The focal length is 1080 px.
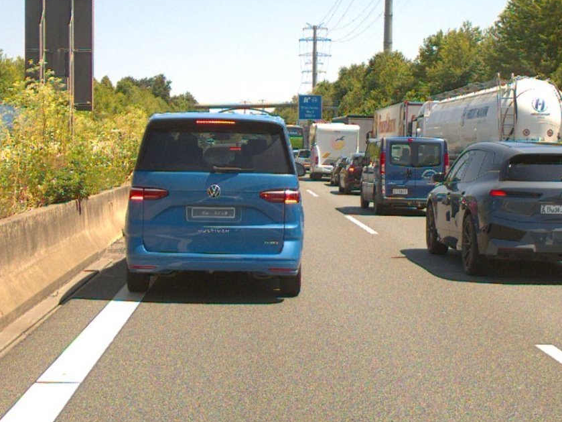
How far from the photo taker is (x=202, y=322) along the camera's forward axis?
32.2ft

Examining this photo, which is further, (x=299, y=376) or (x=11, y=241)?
(x=11, y=241)

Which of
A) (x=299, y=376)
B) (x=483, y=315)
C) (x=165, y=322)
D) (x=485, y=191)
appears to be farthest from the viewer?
(x=485, y=191)

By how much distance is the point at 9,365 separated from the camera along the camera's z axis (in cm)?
773

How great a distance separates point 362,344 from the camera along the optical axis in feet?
28.8

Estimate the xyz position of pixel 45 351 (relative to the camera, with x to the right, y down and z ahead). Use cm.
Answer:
(-178, 101, 823)

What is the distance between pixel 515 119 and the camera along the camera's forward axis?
31.6 metres

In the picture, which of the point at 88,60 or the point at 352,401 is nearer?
the point at 352,401

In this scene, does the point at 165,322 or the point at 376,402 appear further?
the point at 165,322

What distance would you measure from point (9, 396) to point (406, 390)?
2.52m

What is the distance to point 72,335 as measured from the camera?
8.94 metres

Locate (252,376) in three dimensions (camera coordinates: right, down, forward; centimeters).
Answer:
(-20, 108, 748)

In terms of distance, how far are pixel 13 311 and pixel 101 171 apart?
311 inches

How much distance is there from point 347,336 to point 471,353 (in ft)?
3.70

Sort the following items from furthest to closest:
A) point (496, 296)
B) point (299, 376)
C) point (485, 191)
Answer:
point (485, 191)
point (496, 296)
point (299, 376)

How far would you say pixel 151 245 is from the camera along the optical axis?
11.0 m

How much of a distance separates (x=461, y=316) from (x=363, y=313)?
0.93 meters

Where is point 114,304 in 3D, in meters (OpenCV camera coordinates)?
(-1.66, 0.88, 10.79)

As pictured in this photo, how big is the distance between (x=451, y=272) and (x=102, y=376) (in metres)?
7.83

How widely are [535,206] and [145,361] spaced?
6.66 metres

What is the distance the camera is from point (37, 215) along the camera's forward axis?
12022mm

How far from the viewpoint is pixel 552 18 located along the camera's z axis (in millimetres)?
75013

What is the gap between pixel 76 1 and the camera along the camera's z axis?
19.6 meters
